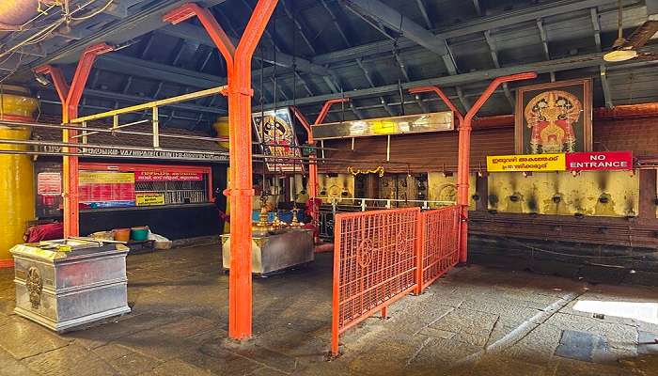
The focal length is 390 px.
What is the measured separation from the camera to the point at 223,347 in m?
4.52

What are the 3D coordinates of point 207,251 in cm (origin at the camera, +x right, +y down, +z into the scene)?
(-334, 174, 1083)

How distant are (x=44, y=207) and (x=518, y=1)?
1109 centimetres

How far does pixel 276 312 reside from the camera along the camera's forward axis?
576 cm

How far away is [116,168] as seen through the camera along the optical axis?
36.0 ft

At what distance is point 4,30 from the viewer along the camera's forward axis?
4664 mm

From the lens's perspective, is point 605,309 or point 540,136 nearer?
point 605,309

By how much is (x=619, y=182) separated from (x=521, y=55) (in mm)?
3792

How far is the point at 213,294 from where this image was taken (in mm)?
6652

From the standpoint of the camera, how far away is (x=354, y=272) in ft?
15.3

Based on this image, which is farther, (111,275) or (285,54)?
(285,54)

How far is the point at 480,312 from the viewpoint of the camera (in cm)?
567

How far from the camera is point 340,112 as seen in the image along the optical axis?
12.4 metres

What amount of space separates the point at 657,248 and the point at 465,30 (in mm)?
6371

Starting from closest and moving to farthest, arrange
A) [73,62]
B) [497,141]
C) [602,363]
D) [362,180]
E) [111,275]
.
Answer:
[602,363], [111,275], [73,62], [497,141], [362,180]

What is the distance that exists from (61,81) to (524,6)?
8495 millimetres

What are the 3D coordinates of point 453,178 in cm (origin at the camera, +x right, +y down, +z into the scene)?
(350, -28, 1108)

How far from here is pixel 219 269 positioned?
853 cm

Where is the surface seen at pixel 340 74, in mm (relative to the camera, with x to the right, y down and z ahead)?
(311, -2994, 10422)

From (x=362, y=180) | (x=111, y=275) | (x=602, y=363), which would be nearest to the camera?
(x=602, y=363)

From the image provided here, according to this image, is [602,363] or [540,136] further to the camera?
[540,136]

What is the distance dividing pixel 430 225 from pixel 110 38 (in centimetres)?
598

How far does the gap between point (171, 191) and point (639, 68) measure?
481 inches
